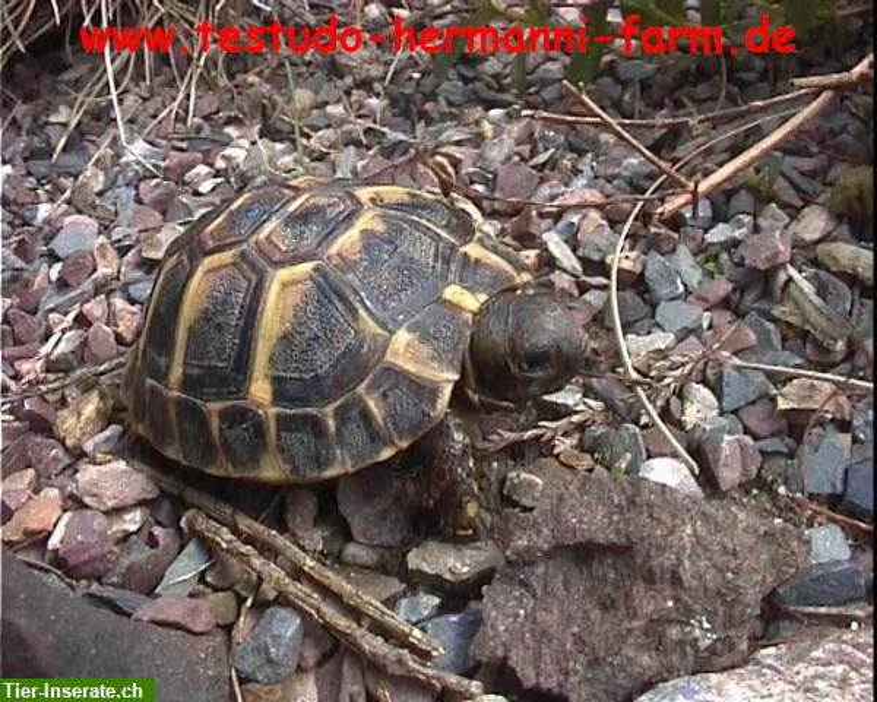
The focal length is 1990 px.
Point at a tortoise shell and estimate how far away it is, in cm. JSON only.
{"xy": [310, 328], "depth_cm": 32.4}
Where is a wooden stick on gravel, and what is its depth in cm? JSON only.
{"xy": [297, 560], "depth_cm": 32.0}
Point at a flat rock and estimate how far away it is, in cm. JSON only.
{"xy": [453, 563], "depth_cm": 31.9}
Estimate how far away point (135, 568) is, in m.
0.33
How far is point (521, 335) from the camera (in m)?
0.32
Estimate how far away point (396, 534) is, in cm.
33.0
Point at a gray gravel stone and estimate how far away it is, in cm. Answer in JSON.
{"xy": [825, 585], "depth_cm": 30.9}
